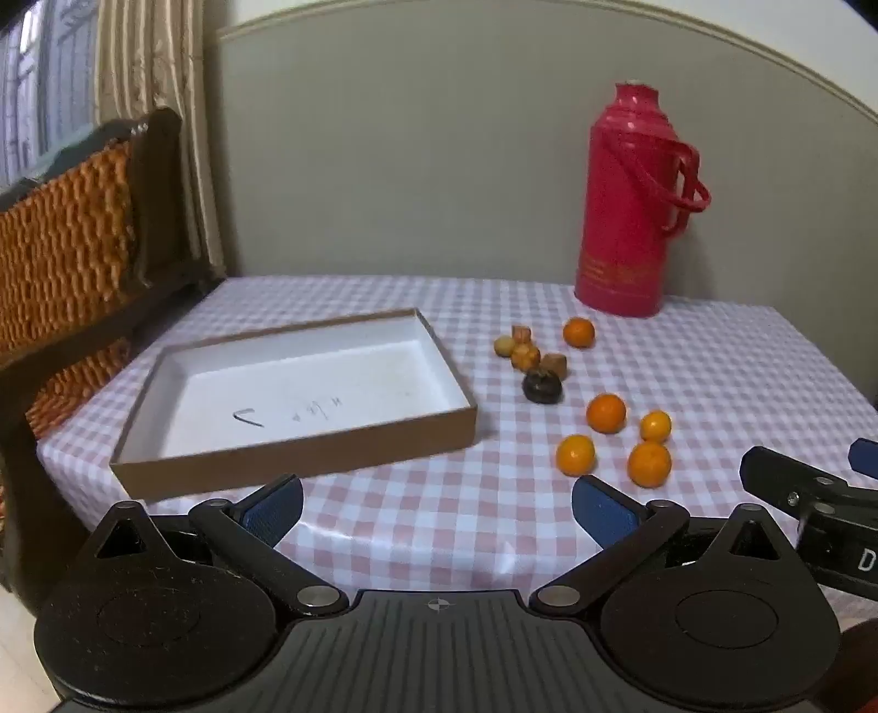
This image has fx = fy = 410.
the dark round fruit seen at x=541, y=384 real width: 42 millimeters
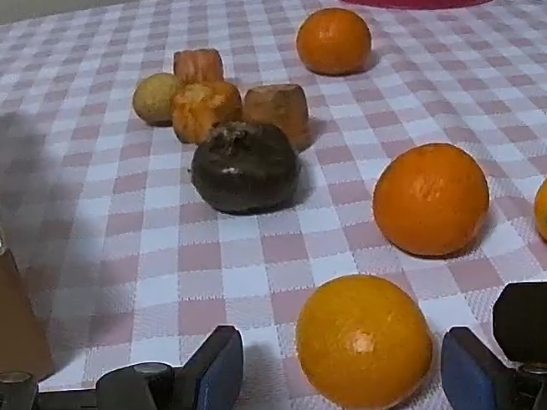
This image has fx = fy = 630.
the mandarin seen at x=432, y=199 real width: 37 millimeters
